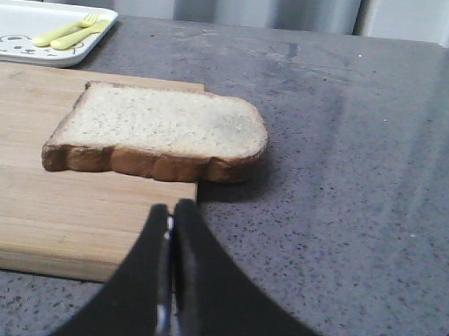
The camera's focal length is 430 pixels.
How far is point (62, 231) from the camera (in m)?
0.212
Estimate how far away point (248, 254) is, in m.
0.228
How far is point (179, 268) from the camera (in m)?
0.087
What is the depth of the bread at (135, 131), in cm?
27.4
